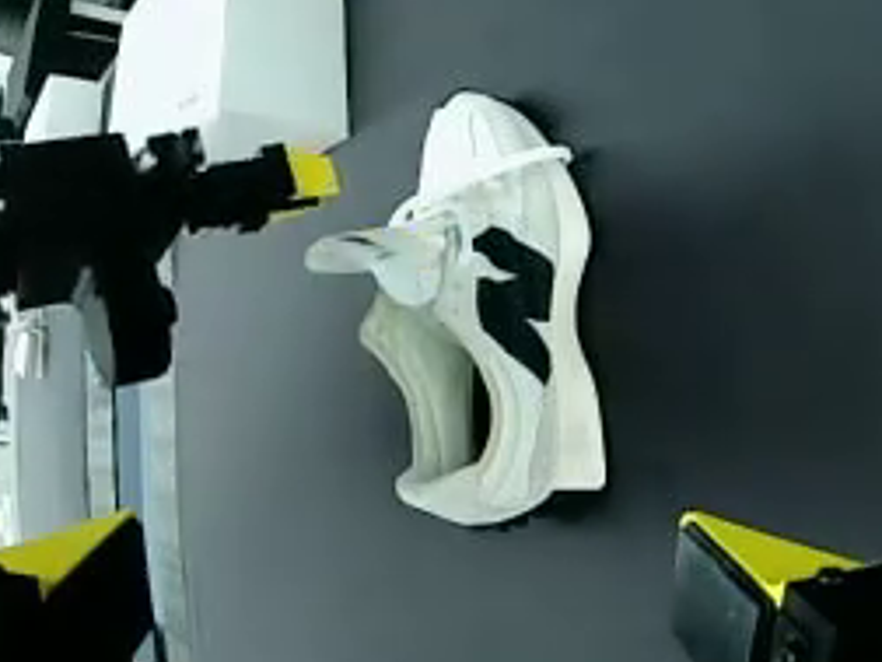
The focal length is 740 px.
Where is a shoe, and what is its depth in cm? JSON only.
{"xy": [474, 264], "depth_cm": 44.1}
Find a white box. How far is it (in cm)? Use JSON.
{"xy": [232, 43], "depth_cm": 63.3}
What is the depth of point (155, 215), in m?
0.321
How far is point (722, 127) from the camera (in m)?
0.394
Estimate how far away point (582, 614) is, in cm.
43.0
